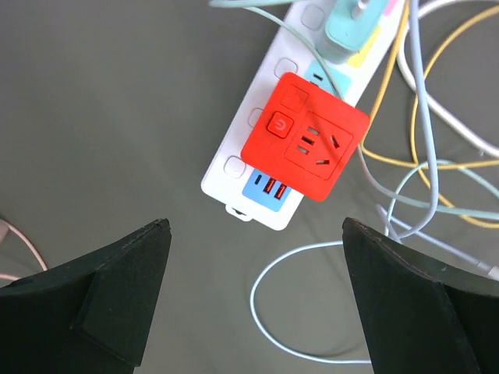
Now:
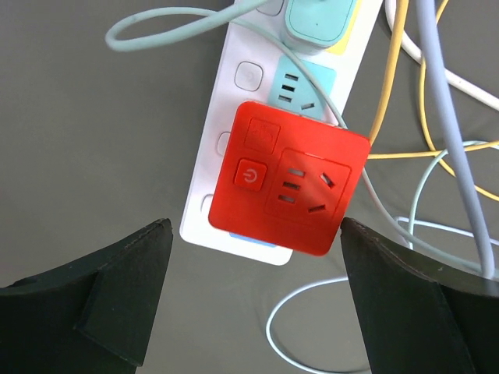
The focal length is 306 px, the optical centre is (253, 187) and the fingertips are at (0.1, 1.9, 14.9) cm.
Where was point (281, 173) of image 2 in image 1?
[302, 129]
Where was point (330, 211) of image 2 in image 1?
[332, 166]
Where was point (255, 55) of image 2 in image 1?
[294, 55]
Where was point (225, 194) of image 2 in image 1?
[259, 136]
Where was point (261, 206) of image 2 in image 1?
[283, 151]
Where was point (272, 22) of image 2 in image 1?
[311, 34]
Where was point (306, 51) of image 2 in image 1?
[333, 59]
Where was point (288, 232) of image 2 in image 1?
[298, 177]
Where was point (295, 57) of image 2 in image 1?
[324, 62]
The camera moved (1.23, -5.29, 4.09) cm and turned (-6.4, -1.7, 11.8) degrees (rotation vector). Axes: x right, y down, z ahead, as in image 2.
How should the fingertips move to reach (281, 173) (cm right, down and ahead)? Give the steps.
Same point in image 1: (302, 129)
Lens distortion: small
With the camera's turn undone = (302, 129) rotated by (6.4, 1.7, -11.8) degrees = (296, 82)
Parallax in y = 82 − 173 = -91 px
Pixels from centre = 82 − 187 = -105 px
Depth = (focal length × move down − pixels from centre × move ahead) / parallax = (306 × (-5.29) − (-105) × 4.09) / (-91) = (-1618.74 − (-429.45)) / (-91) = -1189.29 / (-91) = 13.1 cm
Right of the camera = (x − centre x) × depth / focal length = (281 − 253) × 13.1 / 306 = 1.2 cm
Down from the camera = (y − centre y) × depth / focal length = (173 − 187) × 13.1 / 306 = -0.6 cm
From the fingertips = (right, down, depth) − fingertips = (1.2, -0.6, 13.1) − (0.1, 1.9, 14.9) = (1.1, -2.5, -1.8) cm
Is that point where the fingertips would close? no
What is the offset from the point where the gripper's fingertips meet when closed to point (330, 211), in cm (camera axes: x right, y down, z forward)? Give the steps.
Same point in image 1: (332, 166)
Lens distortion: small
With the camera's turn undone = (332, 166) rotated by (6.4, 1.7, -11.8) degrees = (333, 114)
Parallax in y = 114 − 211 = -97 px
Pixels from centre = 114 − 187 = -73 px
Depth = (focal length × move down − pixels from centre × move ahead) / parallax = (306 × (-5.29) − (-73) × 4.09) / (-97) = (-1618.74 − (-298.57)) / (-97) = -1320.17 / (-97) = 13.6 cm
Right of the camera = (x − centre x) × depth / focal length = (330 − 253) × 13.6 / 306 = 3.4 cm
Down from the camera = (y − centre y) × depth / focal length = (211 − 187) × 13.6 / 306 = 1.1 cm
From the fingertips = (right, down, depth) − fingertips = (3.4, 1.1, 13.6) − (0.1, 1.9, 14.9) = (3.3, -0.8, -1.3) cm
Is that point where the fingertips would close? maybe
